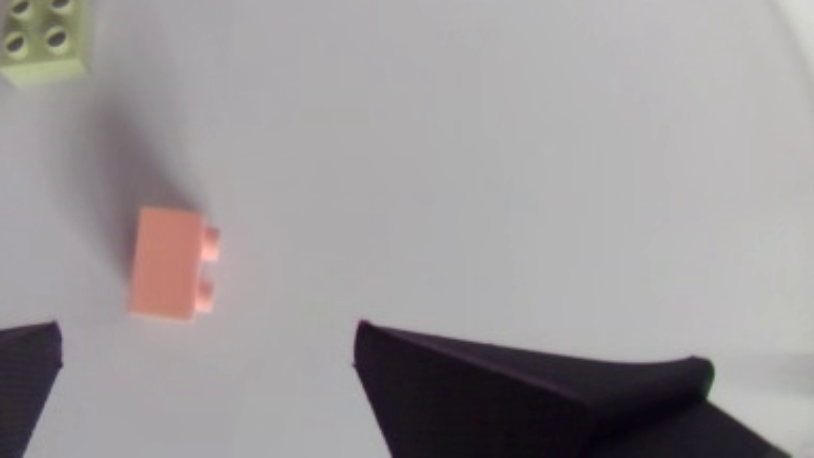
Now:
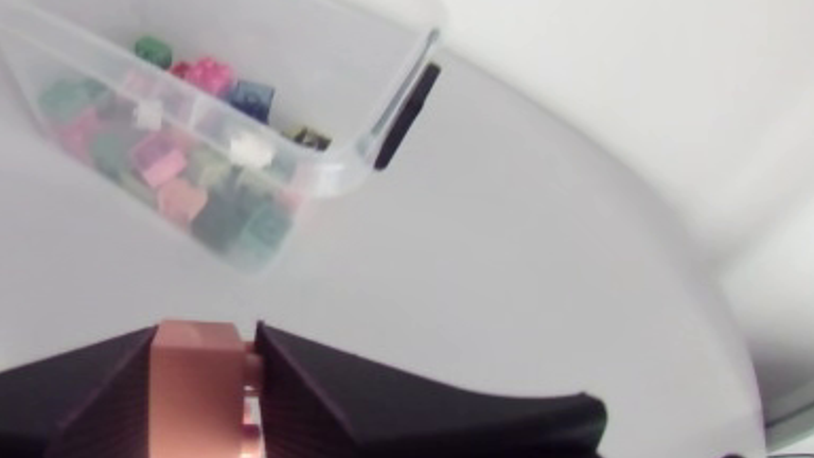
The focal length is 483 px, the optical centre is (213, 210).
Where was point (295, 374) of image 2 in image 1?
on the gripper
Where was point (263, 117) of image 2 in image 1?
out of view
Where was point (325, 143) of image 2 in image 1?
out of view
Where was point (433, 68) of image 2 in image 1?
out of view
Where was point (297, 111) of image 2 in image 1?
out of view
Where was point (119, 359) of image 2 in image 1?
on the gripper
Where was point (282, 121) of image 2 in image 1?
out of view
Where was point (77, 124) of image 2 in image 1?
out of view
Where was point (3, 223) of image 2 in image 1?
out of view
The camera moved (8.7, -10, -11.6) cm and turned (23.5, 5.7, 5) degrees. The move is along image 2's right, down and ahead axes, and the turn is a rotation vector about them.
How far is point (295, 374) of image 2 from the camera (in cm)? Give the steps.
In image 1: it moves with the camera, so can't triangulate
Depth by eye ≈ 7.1 cm
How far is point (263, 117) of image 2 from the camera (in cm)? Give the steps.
In image 1: out of view, so can't triangulate
Depth by eye ≈ 38.3 cm
